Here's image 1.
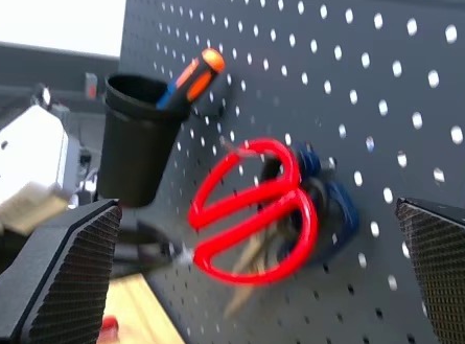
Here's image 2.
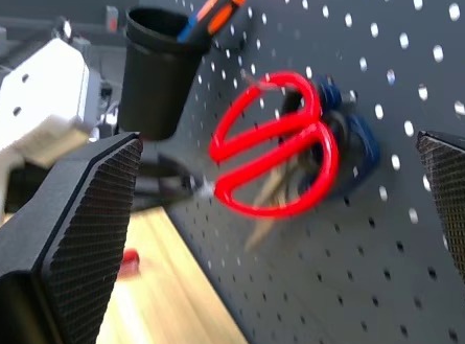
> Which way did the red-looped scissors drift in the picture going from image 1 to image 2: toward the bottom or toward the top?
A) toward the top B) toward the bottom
A
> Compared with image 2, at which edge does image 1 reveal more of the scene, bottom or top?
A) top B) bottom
A
